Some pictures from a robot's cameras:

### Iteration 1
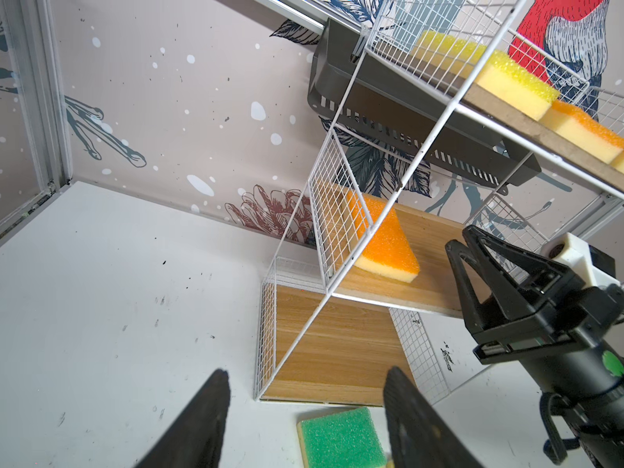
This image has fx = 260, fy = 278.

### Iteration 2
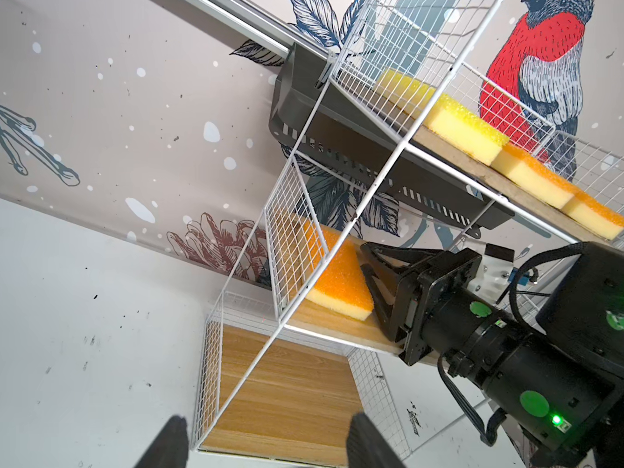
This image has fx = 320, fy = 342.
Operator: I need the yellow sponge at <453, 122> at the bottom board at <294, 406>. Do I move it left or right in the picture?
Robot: Left
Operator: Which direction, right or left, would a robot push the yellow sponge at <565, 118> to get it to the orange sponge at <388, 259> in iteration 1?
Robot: Left
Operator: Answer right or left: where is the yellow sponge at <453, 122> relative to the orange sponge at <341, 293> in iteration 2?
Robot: Right
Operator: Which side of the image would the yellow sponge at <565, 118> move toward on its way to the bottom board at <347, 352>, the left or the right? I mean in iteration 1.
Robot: Left
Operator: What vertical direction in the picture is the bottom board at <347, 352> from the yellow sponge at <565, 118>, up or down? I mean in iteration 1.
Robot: Down
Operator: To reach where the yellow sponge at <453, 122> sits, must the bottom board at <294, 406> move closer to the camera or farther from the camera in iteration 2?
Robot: Closer
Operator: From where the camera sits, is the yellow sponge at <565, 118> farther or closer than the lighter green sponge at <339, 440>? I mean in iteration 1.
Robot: Closer
